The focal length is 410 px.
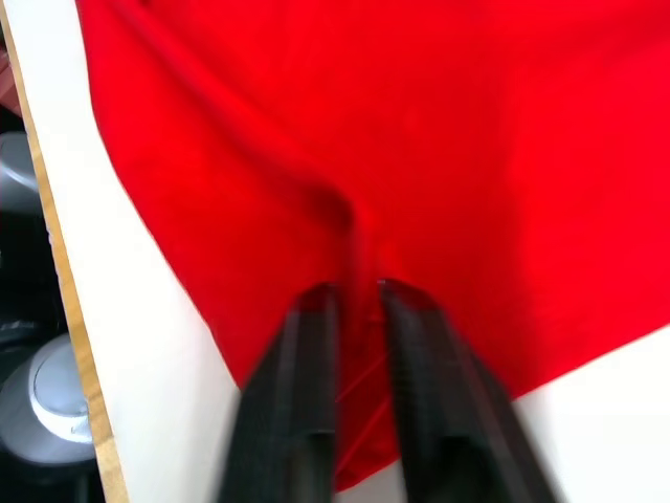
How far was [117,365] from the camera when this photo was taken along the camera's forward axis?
127 mm

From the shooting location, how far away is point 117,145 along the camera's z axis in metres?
0.15

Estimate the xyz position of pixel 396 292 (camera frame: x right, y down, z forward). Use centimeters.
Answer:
(1.3, 0.9, 8.4)

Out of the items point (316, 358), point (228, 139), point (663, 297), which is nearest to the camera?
point (316, 358)

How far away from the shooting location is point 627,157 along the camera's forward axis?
0.11 m

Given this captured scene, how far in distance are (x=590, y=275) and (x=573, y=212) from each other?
0.02 m

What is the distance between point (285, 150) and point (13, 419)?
28.7 centimetres

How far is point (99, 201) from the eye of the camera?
0.490 feet

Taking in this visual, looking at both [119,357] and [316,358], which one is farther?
[119,357]

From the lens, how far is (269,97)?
0.452 feet

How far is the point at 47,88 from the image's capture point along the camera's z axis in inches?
7.07

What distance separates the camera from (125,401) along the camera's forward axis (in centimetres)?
12.2

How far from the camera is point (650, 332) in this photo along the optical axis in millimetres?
93

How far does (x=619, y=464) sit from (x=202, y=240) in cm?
12.0

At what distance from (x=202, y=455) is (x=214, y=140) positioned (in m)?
0.10

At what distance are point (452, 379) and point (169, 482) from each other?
0.09m

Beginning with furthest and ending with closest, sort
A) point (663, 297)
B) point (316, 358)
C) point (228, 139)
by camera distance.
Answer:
1. point (228, 139)
2. point (663, 297)
3. point (316, 358)

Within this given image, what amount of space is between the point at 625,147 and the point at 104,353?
164mm

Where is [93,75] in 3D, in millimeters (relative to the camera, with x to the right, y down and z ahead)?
(-98, -70, 164)

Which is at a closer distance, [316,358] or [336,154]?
[316,358]

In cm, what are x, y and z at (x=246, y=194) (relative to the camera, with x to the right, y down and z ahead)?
(-2.8, -1.7, 12.9)

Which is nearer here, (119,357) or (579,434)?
(579,434)

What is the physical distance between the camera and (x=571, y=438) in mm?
90
